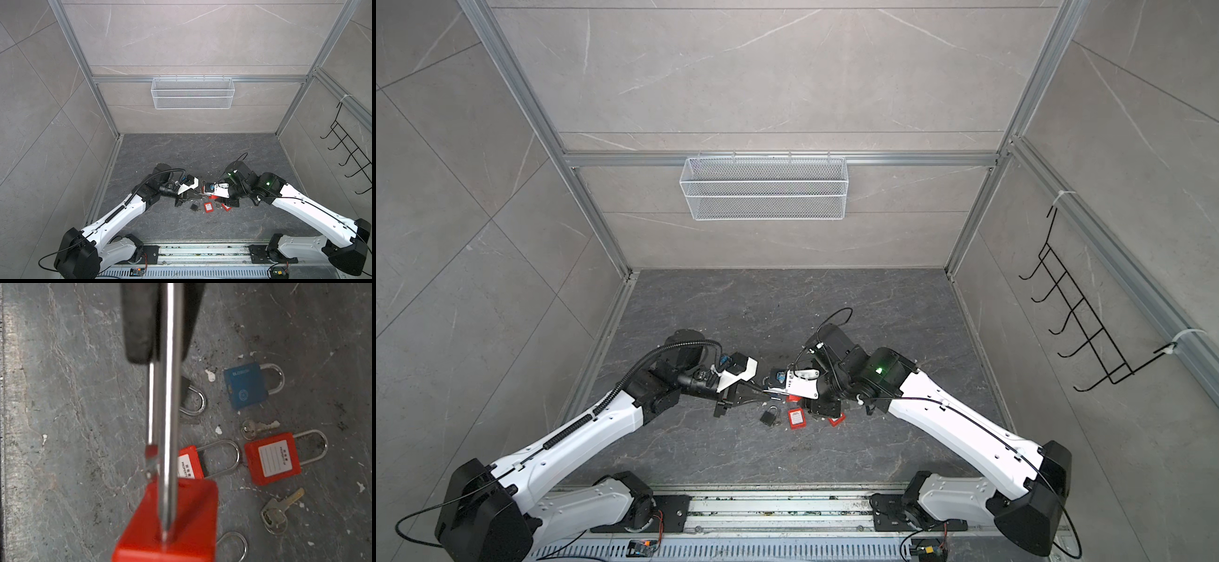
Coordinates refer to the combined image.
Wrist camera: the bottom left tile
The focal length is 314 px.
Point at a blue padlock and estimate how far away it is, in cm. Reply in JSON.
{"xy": [246, 385], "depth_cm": 30.9}
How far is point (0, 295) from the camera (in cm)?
28.5
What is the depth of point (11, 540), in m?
0.267
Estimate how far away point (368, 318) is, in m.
0.362
